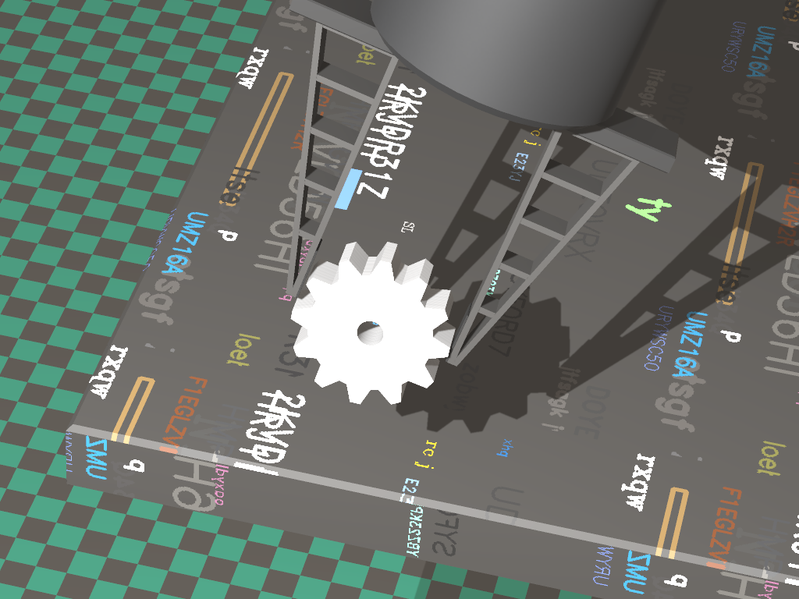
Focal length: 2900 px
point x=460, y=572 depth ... 229.7 cm.
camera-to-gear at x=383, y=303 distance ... 91.4 cm.
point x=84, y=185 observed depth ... 263.9 cm.
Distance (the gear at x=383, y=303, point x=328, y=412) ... 12.5 cm.
